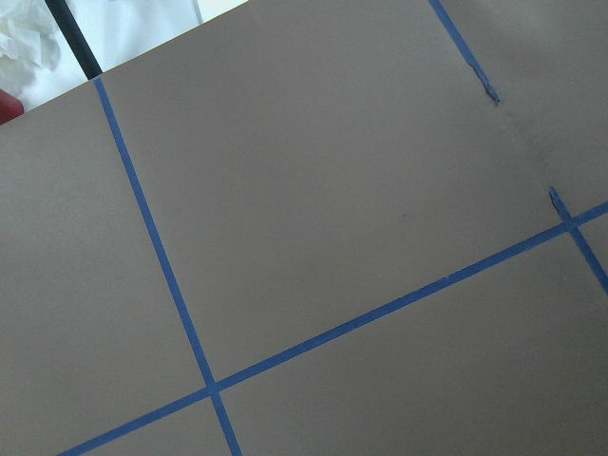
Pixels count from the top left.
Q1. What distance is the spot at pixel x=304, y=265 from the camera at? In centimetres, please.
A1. Roughly 47.3 cm from the viewpoint.

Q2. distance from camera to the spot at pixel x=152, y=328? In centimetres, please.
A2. Around 48.3 cm.

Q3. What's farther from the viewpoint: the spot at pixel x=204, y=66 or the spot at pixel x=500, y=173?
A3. The spot at pixel x=204, y=66 is more distant.

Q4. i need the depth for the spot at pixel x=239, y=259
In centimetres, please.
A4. I'd say 48.4 cm.

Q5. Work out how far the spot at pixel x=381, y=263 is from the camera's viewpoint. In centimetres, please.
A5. 46.2 cm, roughly.

